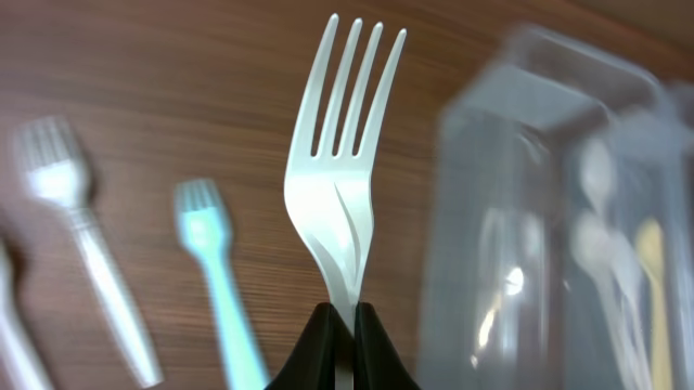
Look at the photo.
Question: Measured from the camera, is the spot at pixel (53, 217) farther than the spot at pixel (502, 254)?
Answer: no

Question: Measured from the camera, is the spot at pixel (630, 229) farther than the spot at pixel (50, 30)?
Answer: yes

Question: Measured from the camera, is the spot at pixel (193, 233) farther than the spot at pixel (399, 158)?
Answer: no

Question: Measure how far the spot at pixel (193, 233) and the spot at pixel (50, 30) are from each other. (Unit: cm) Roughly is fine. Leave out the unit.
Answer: 17

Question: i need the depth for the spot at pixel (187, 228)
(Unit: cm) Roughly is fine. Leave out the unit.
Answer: 23

